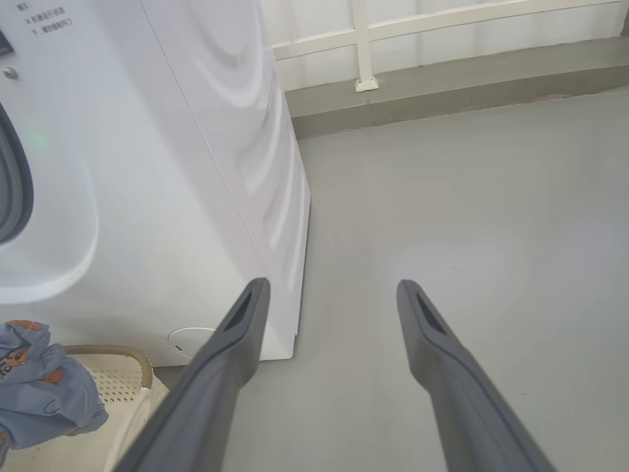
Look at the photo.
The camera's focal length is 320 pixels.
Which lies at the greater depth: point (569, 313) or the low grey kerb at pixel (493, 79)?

the low grey kerb at pixel (493, 79)

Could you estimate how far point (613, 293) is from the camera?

472 mm

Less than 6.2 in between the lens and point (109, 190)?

no

